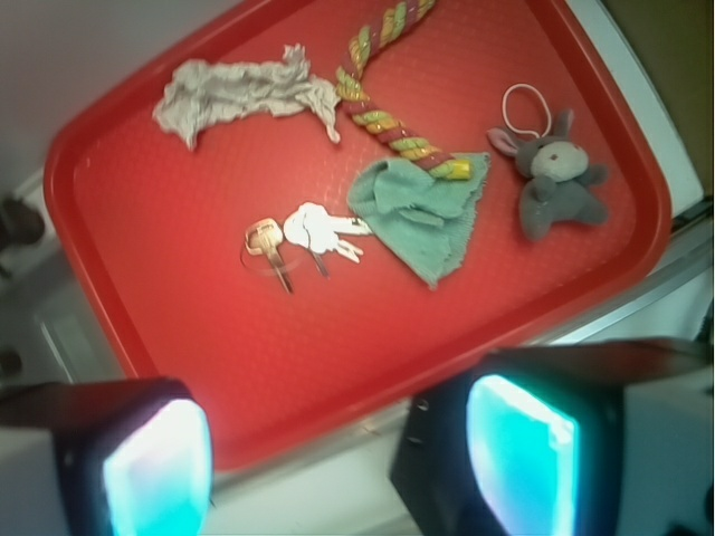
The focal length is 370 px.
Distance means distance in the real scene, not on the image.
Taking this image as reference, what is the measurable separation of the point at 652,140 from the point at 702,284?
0.112 meters

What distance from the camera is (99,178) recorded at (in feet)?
0.939

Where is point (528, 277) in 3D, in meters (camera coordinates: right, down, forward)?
(0.132, 0.003, 0.253)

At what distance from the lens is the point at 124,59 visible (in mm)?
254

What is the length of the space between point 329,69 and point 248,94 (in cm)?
6.0

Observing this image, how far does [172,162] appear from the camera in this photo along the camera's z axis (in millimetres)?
278

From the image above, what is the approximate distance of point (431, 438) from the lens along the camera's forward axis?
253 millimetres

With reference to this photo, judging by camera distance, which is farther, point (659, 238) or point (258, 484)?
point (258, 484)

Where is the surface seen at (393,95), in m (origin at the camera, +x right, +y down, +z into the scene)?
(0.038, -0.125, 0.256)

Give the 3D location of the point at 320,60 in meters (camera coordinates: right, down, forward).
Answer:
(-0.014, -0.153, 0.260)

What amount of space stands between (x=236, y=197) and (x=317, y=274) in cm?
8.4

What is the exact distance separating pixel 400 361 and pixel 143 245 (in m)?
0.217

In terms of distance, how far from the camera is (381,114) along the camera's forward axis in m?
0.242

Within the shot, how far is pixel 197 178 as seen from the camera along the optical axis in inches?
10.88

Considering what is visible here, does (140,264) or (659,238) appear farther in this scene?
(140,264)

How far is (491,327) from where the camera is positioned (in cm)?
25.5

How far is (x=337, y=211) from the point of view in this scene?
0.265 meters

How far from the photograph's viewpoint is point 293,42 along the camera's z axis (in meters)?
0.263

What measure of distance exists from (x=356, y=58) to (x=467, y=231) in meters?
0.140

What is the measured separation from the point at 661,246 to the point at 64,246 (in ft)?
1.441
